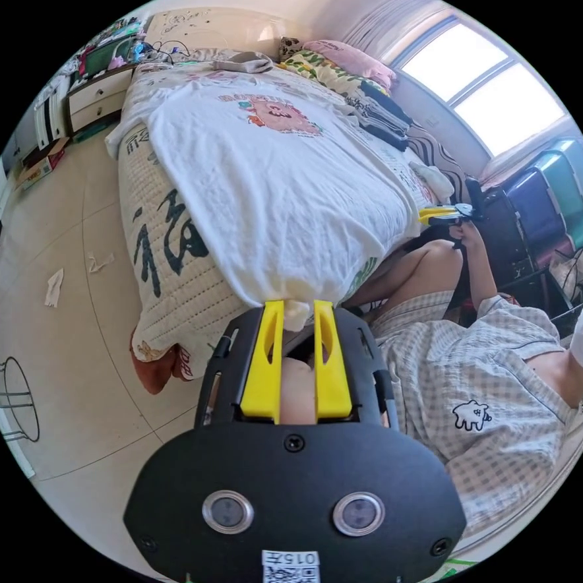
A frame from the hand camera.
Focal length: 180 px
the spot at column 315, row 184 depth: 238 millimeters
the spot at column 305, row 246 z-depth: 192 millimeters
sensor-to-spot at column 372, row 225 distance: 278 millimeters
